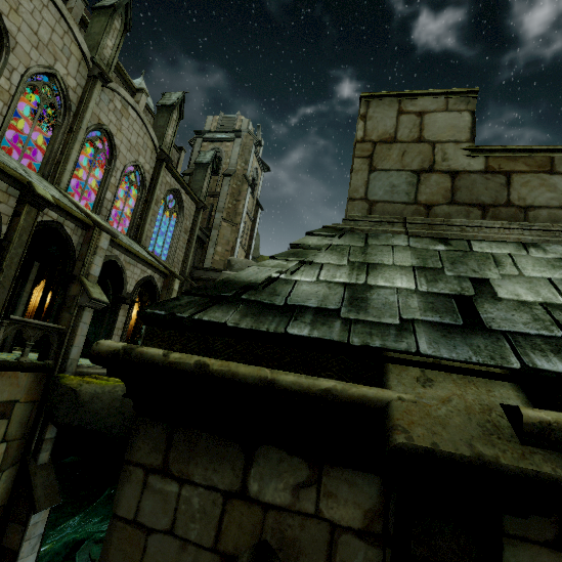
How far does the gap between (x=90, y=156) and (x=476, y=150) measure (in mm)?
25375

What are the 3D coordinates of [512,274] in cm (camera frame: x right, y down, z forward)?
(186, -4, 275)

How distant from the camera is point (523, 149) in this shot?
3748mm

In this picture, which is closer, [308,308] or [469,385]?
[469,385]

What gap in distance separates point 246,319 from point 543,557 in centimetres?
190

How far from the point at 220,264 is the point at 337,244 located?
85.4 feet

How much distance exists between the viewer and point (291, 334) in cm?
214

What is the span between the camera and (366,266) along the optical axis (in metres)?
2.95

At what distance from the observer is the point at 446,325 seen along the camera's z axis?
224 centimetres

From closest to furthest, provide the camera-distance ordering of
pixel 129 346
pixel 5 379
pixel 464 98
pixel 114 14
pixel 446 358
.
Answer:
1. pixel 446 358
2. pixel 129 346
3. pixel 464 98
4. pixel 5 379
5. pixel 114 14

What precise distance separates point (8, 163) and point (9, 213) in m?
1.70

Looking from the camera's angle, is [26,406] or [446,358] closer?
[446,358]

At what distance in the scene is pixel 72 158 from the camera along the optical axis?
14216mm

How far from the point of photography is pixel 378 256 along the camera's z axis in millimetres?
3053

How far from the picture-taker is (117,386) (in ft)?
38.4

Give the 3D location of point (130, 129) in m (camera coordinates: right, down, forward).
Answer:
(-8.50, -8.49, 18.35)

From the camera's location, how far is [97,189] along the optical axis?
1670 centimetres

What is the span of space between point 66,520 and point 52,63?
26.0 meters

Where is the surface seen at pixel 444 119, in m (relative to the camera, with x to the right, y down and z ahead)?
(1.91, -1.89, 4.03)

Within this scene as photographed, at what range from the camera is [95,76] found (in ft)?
49.7

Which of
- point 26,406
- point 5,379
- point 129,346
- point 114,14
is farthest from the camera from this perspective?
point 114,14

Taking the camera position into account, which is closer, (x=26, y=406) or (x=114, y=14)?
(x=26, y=406)

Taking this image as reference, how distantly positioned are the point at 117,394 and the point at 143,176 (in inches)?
533
